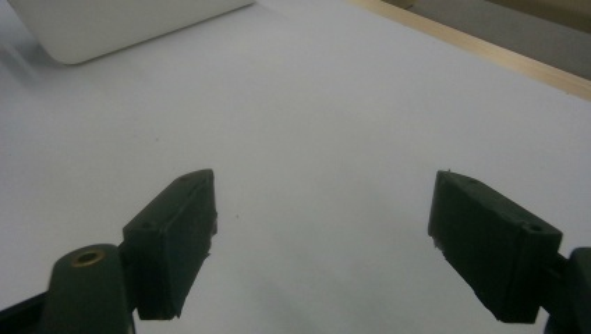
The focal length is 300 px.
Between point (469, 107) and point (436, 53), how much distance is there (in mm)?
99

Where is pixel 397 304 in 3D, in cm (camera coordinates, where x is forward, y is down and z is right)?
(17.6, 8.0, 6.0)

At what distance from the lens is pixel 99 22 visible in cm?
29.7

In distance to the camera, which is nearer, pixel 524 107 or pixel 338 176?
pixel 338 176

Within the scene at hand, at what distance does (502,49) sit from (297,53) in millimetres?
293

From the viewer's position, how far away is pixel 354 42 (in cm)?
36.4

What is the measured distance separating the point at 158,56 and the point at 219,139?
147 mm

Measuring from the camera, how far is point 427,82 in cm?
31.9

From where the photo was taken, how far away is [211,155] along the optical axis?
9.47 inches

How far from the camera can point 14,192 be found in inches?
8.25

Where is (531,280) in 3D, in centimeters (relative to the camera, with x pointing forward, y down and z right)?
(6.6, 2.5, 5.2)

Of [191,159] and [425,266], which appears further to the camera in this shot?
[191,159]

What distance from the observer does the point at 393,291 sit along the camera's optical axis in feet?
0.592

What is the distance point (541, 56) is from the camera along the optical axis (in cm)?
162.8

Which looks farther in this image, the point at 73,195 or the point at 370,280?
the point at 73,195

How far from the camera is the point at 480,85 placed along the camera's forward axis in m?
0.320

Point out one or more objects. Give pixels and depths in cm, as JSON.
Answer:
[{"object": "bin", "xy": [119, 24], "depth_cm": 30.8}]

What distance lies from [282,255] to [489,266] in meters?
0.135
